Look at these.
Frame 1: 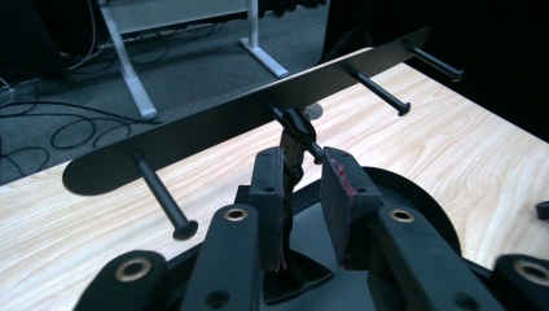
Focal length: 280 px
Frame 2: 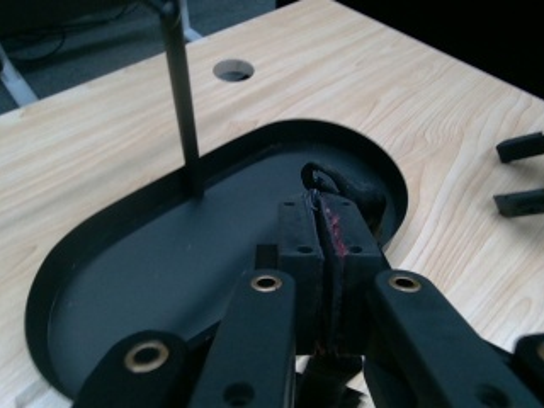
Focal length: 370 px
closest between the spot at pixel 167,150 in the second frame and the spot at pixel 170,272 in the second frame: spot at pixel 170,272 in the second frame
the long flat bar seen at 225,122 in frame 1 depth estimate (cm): 13.1
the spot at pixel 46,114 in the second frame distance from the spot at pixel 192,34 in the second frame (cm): 145.6
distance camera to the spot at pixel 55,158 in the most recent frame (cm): 34.2
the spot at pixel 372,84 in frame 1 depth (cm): 16.6
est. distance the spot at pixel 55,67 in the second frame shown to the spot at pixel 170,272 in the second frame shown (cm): 160.4
